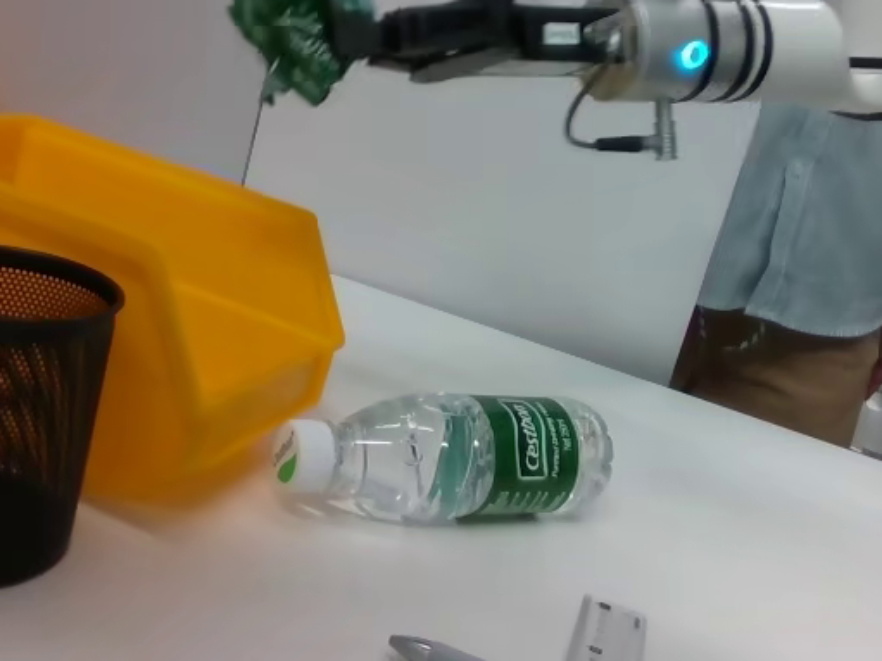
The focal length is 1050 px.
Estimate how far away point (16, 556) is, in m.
0.385
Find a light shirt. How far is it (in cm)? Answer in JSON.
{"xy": [806, 251], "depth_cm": 101.7}
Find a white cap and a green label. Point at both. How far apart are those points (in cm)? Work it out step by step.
White cap: pixel (304, 446), depth ≈ 46.9 cm
Green label: pixel (535, 428), depth ≈ 52.9 cm
Offset across the image ≈ 10.7 cm
Depth offset = 52.9 - 46.9 = 6.0 cm
Total distance = sqrt(offset across the image^2 + depth offset^2) = sqrt(10.7^2 + 6.0^2) = 12.3 cm
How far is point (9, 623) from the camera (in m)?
0.367
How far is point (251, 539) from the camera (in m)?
0.463
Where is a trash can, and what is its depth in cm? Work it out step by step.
Position in the image: (18, 454)
Opposite edges: (26, 251), (26, 579)
Size in pixels = 579 - 251 = 328 px
Real size ≈ 12.6 cm
Depth = focal length * real size / size in pixels = 1050 * 12.6 / 328 = 40.3 cm
